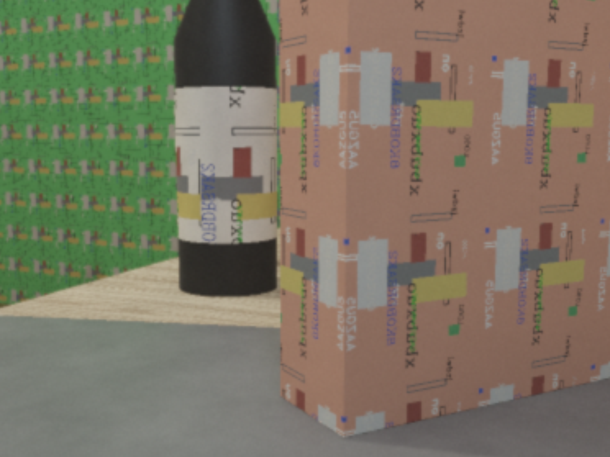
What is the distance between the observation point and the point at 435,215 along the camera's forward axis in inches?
11.76

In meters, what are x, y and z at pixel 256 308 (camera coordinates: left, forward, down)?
(0.033, 0.508, 0.055)

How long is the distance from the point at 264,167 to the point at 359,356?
0.278m

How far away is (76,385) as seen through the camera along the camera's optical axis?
1.139 ft

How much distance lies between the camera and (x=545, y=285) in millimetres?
334

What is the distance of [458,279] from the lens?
0.309 metres

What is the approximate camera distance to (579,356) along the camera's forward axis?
1.150 ft

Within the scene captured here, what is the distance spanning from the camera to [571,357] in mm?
348

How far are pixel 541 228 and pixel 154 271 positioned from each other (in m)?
0.394

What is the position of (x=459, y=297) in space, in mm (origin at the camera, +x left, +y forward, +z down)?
(-64, 310, 28)

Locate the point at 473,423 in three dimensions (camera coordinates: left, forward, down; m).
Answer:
(-0.068, 0.306, 0.080)

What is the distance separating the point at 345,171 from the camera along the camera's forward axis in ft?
0.907

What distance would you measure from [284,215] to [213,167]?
0.221 m

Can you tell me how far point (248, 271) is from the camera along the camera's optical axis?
54.5cm

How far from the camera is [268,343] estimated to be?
42.1 centimetres
